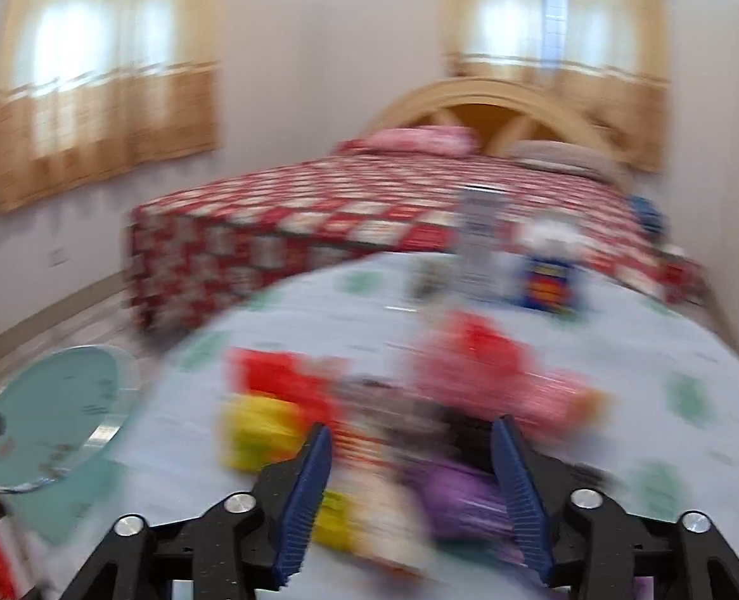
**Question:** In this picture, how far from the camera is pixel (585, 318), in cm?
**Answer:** 39.7 centimeters.

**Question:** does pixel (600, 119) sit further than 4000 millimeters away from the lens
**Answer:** No.

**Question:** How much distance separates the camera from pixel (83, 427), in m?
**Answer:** 0.390 meters.

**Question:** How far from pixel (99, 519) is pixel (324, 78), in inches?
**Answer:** 131.7 inches.

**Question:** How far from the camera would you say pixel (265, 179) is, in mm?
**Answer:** 1497 millimeters.

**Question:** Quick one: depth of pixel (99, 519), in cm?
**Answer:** 17.4 centimeters.

